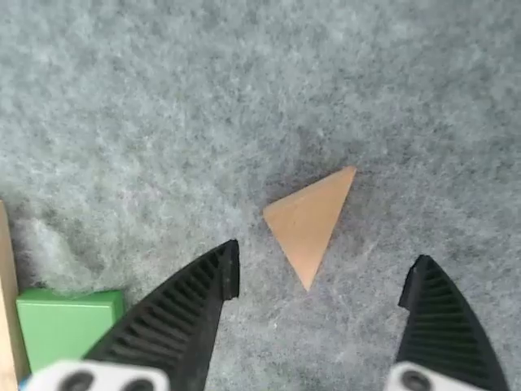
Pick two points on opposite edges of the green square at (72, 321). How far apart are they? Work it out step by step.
Actual size ≈ 3.7 cm
Edge pixels: (22, 332), (125, 310)
Apparent size = sqrt((125 - 22)^2 + (332 - 310)^2) = 105 px
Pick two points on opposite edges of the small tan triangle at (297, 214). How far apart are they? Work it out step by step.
Actual size ≈ 2.3 cm
Edge pixels: (270, 204), (333, 229)
Apparent size = sqrt((333 - 270)^2 + (229 - 204)^2) = 68 px
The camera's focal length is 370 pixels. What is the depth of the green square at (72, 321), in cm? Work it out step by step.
Depth = focal length * actual size / apparent size = 370 * 3.7 / 105 = 13.0 cm
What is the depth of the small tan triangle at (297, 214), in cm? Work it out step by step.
Depth = focal length * actual size / apparent size = 370 * 2.3 / 68 = 12.5 cm
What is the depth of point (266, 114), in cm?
12.2
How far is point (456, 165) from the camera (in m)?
0.13
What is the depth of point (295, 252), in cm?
12.8
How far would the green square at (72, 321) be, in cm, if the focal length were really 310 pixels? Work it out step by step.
Depth = focal length * actual size / apparent size = 310 * 3.7 / 105 = 10.9 cm
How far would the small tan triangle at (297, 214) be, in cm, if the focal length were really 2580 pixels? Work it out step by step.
Depth = focal length * actual size / apparent size = 2580 * 2.3 / 68 = 87.3 cm
